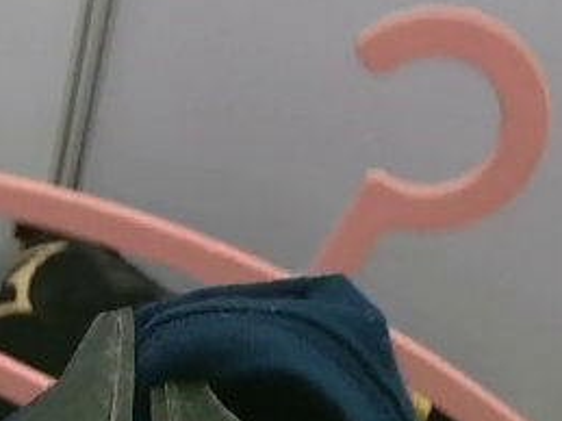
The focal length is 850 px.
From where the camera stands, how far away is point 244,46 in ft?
2.803

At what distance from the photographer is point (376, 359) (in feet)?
0.433

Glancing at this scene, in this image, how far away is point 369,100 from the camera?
808 mm

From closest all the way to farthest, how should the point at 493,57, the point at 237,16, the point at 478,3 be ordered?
the point at 493,57 → the point at 478,3 → the point at 237,16

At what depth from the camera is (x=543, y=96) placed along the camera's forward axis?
1.008 ft

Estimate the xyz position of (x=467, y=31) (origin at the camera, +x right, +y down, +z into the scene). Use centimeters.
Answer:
(6.2, -6.1, 30.3)

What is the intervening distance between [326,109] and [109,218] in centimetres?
52.6

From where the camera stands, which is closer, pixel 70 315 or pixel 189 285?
pixel 70 315

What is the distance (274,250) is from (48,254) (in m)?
0.232

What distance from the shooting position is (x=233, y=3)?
2.800 feet

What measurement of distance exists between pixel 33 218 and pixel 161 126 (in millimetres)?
590

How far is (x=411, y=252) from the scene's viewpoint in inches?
31.81

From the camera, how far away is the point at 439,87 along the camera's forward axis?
781 mm

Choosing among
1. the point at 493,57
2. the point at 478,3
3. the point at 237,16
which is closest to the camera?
the point at 493,57

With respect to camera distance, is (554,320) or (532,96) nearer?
(532,96)

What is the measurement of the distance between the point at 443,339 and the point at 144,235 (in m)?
0.534

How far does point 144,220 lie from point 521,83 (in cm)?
14.3

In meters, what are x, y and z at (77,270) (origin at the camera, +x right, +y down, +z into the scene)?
(-0.204, 0.060, 0.829)

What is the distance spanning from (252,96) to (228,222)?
0.430 feet

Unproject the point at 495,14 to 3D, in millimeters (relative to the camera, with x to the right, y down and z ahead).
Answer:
(178, -165, 757)

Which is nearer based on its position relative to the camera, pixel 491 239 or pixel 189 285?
pixel 491 239

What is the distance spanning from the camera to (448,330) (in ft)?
2.636

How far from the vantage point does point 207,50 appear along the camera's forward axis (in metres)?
0.871
